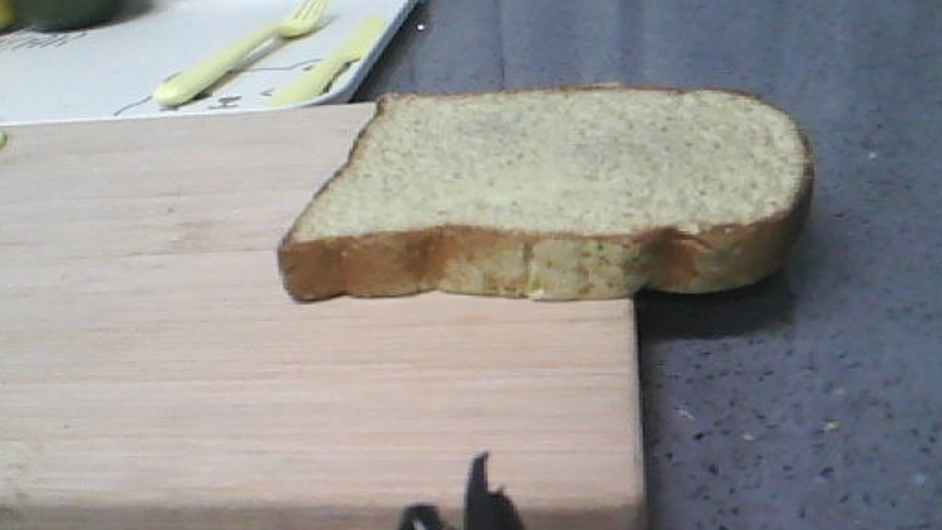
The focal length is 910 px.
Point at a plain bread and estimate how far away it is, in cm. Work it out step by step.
Location: (553, 187)
Endpoints: (314, 195), (809, 192)
Size in the image = √((809 - 314)² + (195 - 192)²) = 495 px
Actual size ≈ 14.0 cm
Depth = focal length · actual size / size in the image = 910 · 14.0 / 495 = 25.7 cm
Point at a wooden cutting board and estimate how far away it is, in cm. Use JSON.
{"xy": [137, 346], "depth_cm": 24.8}
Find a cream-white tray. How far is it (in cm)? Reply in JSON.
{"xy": [100, 67], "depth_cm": 54.0}
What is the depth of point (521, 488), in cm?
18.5
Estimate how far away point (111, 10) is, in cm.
63.1
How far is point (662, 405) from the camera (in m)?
0.23
